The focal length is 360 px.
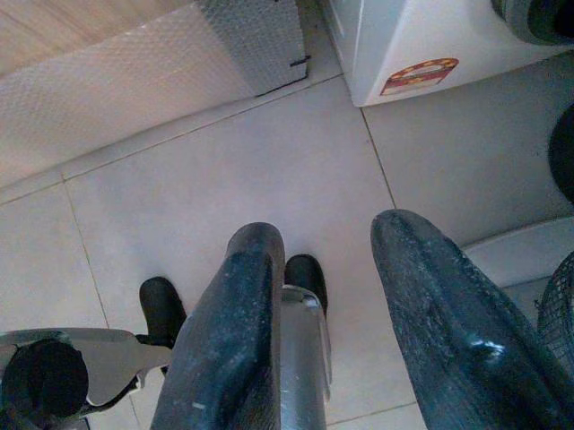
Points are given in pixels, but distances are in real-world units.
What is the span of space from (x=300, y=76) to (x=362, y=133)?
0.147 m

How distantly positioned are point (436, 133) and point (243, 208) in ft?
1.178

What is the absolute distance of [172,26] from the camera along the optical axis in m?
0.407

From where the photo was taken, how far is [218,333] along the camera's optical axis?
0.059 meters

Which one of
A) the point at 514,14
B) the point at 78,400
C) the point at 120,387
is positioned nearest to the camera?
the point at 514,14

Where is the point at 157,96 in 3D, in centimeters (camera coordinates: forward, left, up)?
(55.1, 19.9, 17.4)

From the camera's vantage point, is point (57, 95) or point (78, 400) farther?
point (57, 95)

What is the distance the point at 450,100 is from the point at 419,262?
0.618 meters

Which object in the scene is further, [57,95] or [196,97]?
[196,97]

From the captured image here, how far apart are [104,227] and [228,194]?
0.837ft

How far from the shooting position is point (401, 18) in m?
0.282

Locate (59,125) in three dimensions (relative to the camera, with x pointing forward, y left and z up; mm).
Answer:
(560, 356, 131)

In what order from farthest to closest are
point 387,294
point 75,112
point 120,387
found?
1. point 75,112
2. point 120,387
3. point 387,294

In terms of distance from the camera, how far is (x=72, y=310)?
710 millimetres

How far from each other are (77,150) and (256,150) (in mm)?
341

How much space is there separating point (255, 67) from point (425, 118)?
29.7cm

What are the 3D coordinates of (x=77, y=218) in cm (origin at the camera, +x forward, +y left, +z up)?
(70.0, 40.9, -1.7)

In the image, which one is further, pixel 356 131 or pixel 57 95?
pixel 356 131

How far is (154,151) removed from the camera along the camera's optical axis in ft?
2.208

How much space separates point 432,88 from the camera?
0.511 meters

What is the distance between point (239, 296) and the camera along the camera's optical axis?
0.212 ft

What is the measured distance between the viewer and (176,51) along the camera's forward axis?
1.460ft

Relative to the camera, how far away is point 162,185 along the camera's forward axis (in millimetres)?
674
